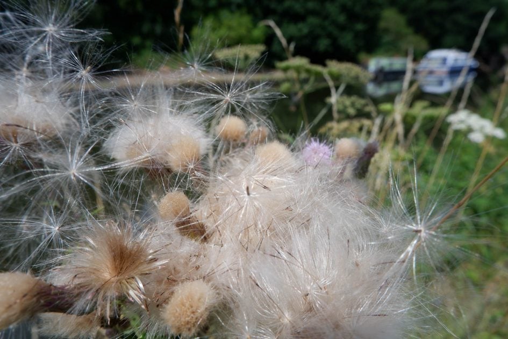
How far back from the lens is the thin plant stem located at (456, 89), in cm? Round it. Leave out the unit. 98
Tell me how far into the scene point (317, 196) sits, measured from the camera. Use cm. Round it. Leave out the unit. 63
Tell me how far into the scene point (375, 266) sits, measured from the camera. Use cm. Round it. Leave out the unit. 62
